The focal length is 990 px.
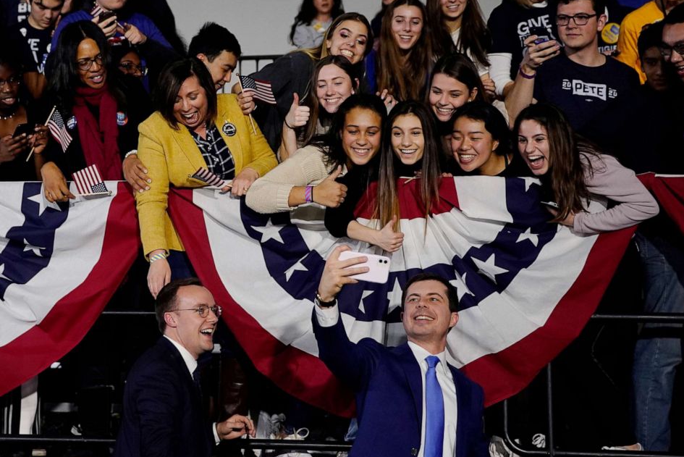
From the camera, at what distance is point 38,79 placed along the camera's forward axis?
6010 mm

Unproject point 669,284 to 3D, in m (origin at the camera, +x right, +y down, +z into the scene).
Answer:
(1.64, 0.28, 4.95)

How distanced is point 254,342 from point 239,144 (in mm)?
1059

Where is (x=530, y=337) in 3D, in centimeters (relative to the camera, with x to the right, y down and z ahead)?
(93, 54, 489)

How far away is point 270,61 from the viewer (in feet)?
27.9

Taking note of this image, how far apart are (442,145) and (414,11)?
1071 mm

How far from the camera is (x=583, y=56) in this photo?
554 centimetres

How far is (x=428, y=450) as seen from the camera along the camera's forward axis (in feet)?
13.5

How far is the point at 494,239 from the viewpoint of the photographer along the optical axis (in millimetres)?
4906

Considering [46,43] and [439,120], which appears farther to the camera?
[46,43]

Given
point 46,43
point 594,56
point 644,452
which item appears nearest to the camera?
point 644,452

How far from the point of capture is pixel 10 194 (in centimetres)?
524

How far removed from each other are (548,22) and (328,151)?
2.11m

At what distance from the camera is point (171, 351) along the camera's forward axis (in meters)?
4.21

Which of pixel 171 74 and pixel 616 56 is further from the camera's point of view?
pixel 616 56

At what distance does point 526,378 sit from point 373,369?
1074 millimetres

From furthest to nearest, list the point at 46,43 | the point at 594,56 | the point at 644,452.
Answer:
the point at 46,43, the point at 594,56, the point at 644,452

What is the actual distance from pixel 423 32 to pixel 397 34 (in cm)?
18

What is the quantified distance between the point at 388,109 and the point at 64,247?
1.94 meters

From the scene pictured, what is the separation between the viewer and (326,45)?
5876 millimetres

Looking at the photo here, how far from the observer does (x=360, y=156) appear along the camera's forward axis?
16.5 feet

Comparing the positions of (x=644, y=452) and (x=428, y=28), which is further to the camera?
(x=428, y=28)

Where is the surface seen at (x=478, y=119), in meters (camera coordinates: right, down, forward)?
(0.70, -0.56, 5.06)
